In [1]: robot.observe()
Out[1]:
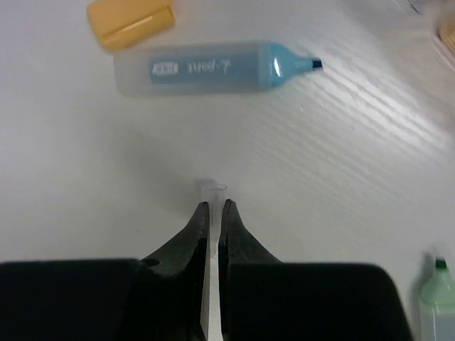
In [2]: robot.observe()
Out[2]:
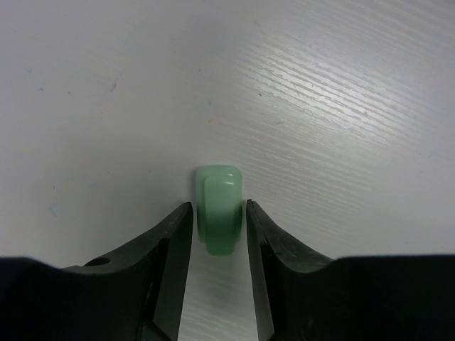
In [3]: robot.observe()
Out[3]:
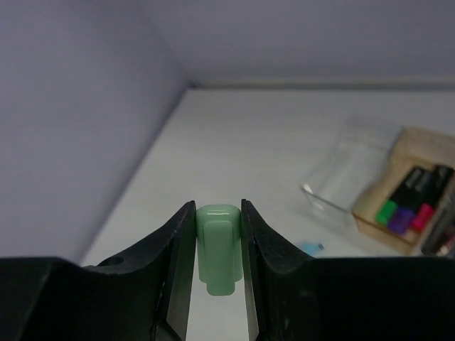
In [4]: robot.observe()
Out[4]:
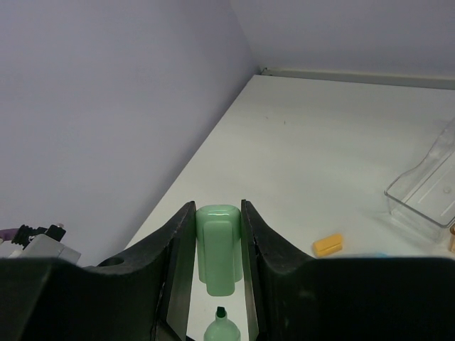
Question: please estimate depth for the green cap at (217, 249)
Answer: The picture puts the green cap at (217, 249) at a depth of 0.144 metres.

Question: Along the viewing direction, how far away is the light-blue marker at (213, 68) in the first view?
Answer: The picture puts the light-blue marker at (213, 68) in the first view at a depth of 0.134 metres.

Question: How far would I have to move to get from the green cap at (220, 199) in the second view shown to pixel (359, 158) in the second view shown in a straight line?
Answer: The distance separating the green cap at (220, 199) in the second view shown and pixel (359, 158) in the second view shown is roughly 0.080 metres.

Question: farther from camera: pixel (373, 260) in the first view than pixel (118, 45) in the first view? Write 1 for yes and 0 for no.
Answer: 1

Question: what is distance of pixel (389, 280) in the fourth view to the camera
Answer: Pixel (389, 280) in the fourth view appears at a camera distance of 0.032 metres.

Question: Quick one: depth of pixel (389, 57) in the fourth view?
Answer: Looking through the camera, pixel (389, 57) in the fourth view is about 0.533 metres away.

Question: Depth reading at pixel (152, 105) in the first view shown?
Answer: Pixel (152, 105) in the first view shown is at a depth of 0.152 metres.

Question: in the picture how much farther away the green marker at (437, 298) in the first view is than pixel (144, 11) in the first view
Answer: The extra depth of the green marker at (437, 298) in the first view over pixel (144, 11) in the first view is 0.031 metres.

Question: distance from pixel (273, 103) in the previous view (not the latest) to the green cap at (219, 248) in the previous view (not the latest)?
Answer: The distance separating pixel (273, 103) in the previous view (not the latest) and the green cap at (219, 248) in the previous view (not the latest) is roughly 0.535 metres.

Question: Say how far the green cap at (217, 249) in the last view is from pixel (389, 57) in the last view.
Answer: The actual distance between the green cap at (217, 249) in the last view and pixel (389, 57) in the last view is close to 0.563 metres.

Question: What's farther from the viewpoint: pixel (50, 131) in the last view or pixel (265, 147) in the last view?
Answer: Out of pixel (50, 131) in the last view and pixel (265, 147) in the last view, the one further from the camera is pixel (265, 147) in the last view.

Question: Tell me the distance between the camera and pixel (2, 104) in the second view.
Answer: Along the camera's viewing axis, pixel (2, 104) in the second view is 0.146 metres out.

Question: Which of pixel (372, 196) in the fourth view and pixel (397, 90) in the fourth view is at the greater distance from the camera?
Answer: Of pixel (372, 196) in the fourth view and pixel (397, 90) in the fourth view, the one farther from the camera is pixel (397, 90) in the fourth view.

